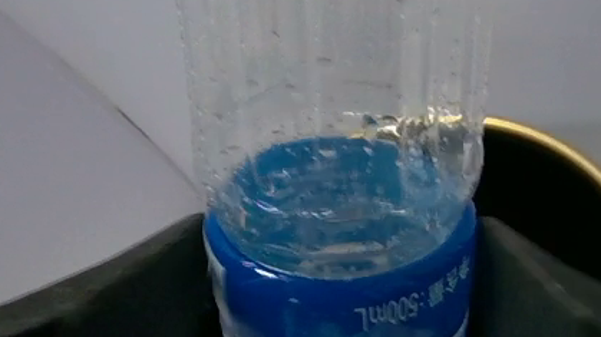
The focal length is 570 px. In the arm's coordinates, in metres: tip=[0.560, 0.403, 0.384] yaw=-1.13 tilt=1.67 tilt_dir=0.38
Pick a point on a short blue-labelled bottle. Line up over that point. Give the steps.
Short blue-labelled bottle: at (337, 248)
Going straight down, the gripper lands at: (339, 230)
Offset right in the picture ≈ 0.010 m
Offset up in the picture ≈ -0.020 m
Picture right, in the arm's axes = (cos(yaw), sin(yaw)) = (cos(-1.13), sin(-1.13)) = (0.427, -0.904)
Picture up, in the arm's axes = (-sin(yaw), cos(yaw)) = (0.904, 0.427)
Move = offset right × picture right + offset up × picture up = 0.010 × (0.427, -0.904) + (-0.020) × (0.904, 0.427) = (-0.014, -0.018) m
Goal = tip + move = (0.560, 0.403) + (-0.014, -0.018) = (0.546, 0.385) m
Length of the move = √((-0.014)² + (-0.018)²) = 0.023 m
Already lined up (within 0.02 m)? 0.023 ≥ 0.02, so no
